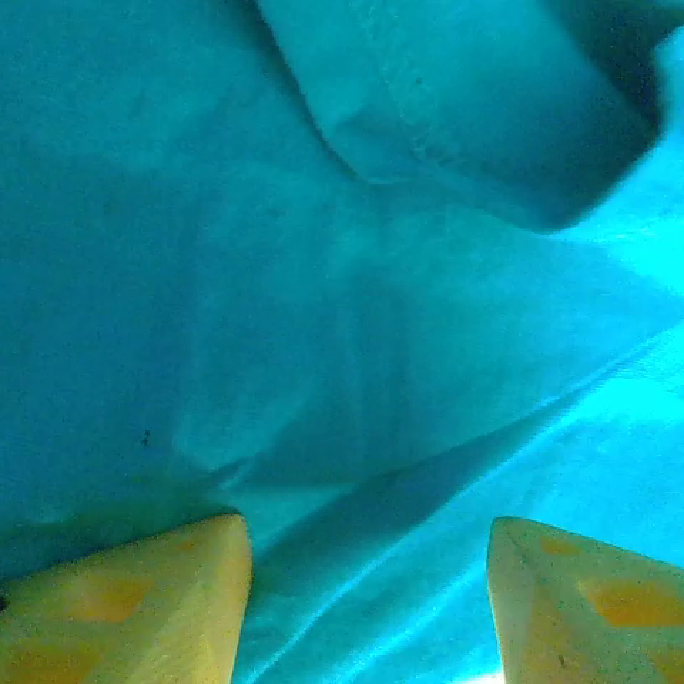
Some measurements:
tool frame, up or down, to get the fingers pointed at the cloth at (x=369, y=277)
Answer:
up
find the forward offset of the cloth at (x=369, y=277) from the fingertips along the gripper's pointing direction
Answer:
~1.4 cm
